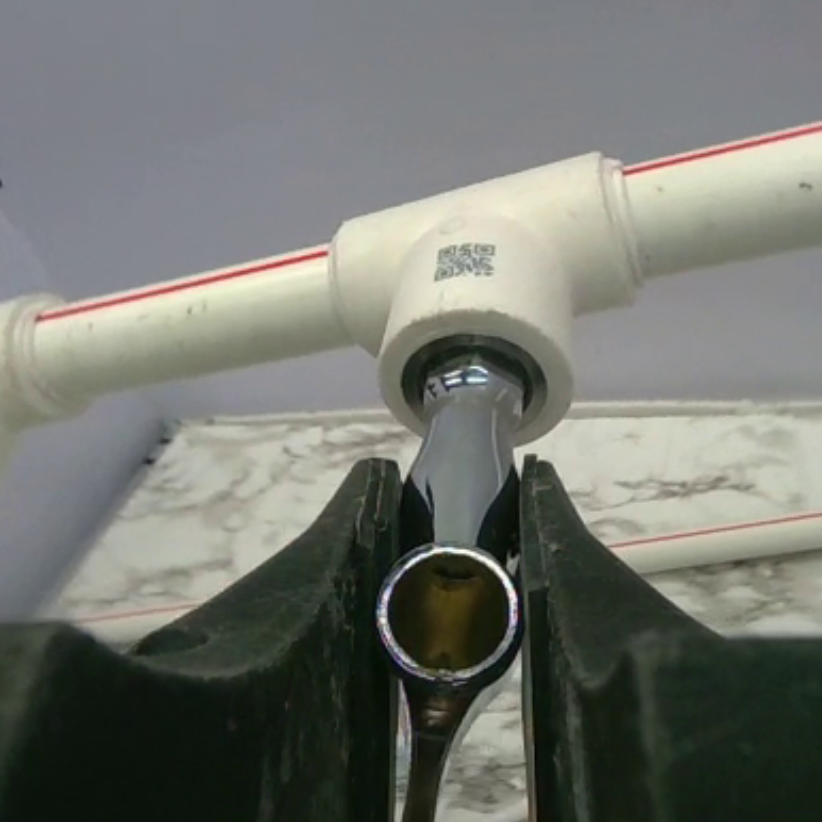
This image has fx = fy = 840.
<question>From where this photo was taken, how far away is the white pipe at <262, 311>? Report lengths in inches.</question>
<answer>7.2 inches</answer>
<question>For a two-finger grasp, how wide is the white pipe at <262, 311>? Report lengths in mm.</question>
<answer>22 millimeters</answer>
